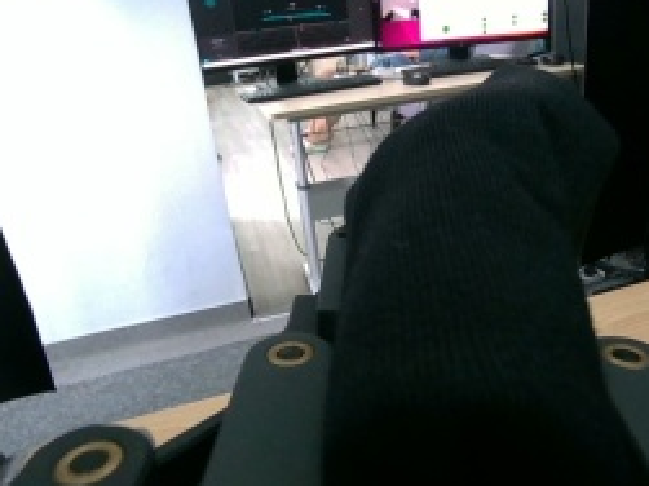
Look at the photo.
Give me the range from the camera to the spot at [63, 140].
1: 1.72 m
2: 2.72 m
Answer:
1
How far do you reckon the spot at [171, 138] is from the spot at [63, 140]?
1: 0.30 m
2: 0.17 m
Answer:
1
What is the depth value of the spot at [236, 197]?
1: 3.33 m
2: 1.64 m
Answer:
1
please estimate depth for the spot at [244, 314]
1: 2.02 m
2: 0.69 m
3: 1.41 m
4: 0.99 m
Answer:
1
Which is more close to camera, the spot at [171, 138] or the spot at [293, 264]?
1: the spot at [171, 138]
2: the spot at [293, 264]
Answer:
1
